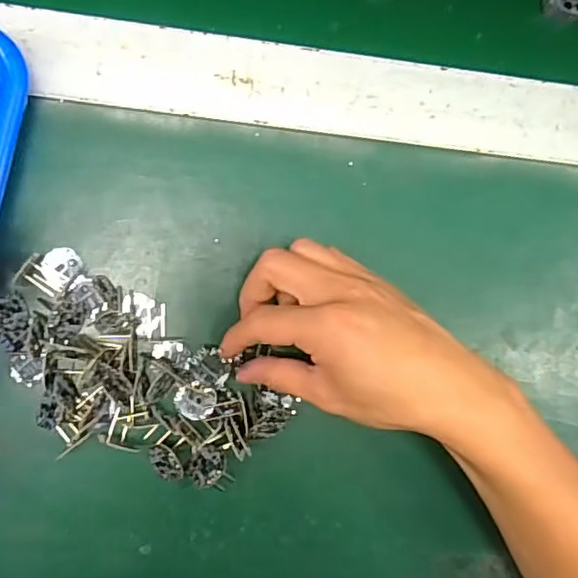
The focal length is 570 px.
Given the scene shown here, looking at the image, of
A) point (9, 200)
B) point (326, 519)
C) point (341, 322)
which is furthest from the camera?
point (326, 519)

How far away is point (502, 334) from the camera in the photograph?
37.9cm

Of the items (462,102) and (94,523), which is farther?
(462,102)

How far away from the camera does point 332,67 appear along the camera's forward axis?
0.353 m

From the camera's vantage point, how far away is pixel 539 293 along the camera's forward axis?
1.253 ft

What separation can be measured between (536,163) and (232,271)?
202 millimetres

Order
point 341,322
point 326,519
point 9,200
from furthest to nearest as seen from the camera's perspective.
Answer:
point 326,519
point 9,200
point 341,322

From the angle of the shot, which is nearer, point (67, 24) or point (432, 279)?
point (67, 24)

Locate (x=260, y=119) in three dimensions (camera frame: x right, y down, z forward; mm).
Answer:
(-18, -101, 346)

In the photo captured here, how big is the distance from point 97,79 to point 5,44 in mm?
52

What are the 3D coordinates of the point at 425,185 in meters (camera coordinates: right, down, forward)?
(0.083, -0.064, 0.367)

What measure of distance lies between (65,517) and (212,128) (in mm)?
245

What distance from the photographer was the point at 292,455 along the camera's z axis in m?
0.356

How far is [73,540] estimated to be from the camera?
1.062 ft

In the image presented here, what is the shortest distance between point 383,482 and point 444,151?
20.7cm

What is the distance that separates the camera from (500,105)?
0.376m

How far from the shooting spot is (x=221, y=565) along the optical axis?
13.34 inches

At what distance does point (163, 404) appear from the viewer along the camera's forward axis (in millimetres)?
334

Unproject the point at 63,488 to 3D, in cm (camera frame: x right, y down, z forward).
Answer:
(-13.3, 11.8, 32.5)

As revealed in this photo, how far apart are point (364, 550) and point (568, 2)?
36.7cm

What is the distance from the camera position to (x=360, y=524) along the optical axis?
1.164 feet

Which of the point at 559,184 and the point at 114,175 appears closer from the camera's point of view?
the point at 114,175

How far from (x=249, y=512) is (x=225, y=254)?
15.7 cm
